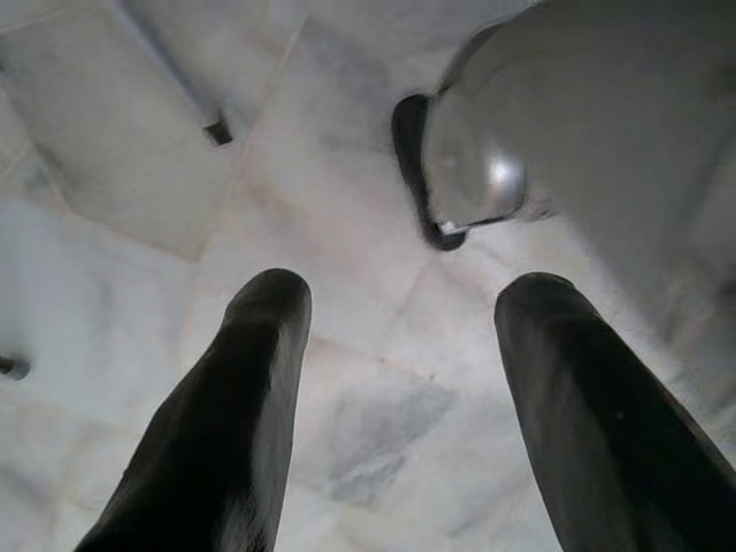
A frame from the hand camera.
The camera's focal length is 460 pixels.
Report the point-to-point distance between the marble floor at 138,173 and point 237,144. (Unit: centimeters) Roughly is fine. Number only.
12

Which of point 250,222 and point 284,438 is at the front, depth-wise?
point 284,438

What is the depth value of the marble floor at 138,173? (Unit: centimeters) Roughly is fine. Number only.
55

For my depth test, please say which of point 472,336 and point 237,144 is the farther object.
point 472,336

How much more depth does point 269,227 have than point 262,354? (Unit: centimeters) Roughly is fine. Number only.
50

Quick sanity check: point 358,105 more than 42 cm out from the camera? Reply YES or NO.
YES

